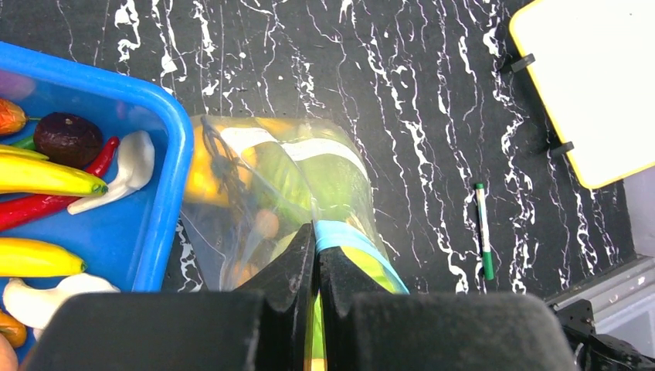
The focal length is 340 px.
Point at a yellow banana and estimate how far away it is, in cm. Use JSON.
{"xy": [32, 258], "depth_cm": 29.6}
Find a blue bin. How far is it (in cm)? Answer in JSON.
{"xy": [119, 235], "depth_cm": 33.7}
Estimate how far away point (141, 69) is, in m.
0.347
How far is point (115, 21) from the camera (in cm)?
33.8
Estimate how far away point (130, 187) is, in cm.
31.4
